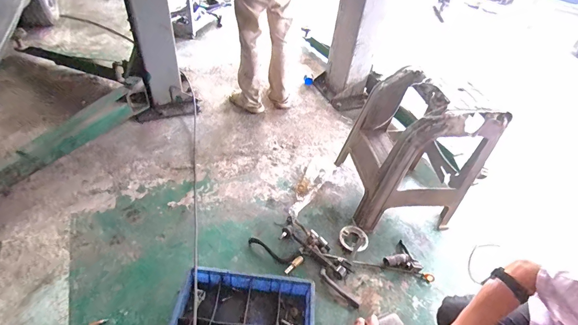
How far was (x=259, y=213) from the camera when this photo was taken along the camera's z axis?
1315mm

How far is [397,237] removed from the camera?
1332mm

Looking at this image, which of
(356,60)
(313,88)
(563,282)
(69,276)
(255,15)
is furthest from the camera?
(313,88)

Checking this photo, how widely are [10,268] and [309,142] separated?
1334 millimetres

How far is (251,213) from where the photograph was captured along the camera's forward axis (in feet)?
4.337

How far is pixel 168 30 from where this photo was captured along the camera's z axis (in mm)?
1570

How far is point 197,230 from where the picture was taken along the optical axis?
123.0cm

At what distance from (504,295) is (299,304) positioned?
65.0 cm

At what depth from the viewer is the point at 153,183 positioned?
4.431 ft

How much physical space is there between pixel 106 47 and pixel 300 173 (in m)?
1.540

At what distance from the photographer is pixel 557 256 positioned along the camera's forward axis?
1254 millimetres

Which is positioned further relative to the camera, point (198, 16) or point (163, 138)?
point (198, 16)

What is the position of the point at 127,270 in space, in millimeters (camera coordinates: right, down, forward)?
(-577, 386, 1103)

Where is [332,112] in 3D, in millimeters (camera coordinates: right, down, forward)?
(274, -314, 1936)

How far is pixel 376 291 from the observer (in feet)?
3.741

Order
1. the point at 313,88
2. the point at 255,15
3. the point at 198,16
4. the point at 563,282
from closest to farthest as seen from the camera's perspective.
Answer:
the point at 563,282
the point at 255,15
the point at 313,88
the point at 198,16

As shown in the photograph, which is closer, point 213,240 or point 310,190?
point 213,240

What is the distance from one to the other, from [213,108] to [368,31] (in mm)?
1006

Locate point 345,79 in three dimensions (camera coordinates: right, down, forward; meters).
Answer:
(0.358, -0.528, 1.964)

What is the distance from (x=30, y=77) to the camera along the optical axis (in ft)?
5.084

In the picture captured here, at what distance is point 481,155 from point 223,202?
41.17 inches

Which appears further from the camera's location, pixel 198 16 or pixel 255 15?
pixel 198 16

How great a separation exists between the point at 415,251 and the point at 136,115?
148.8 centimetres
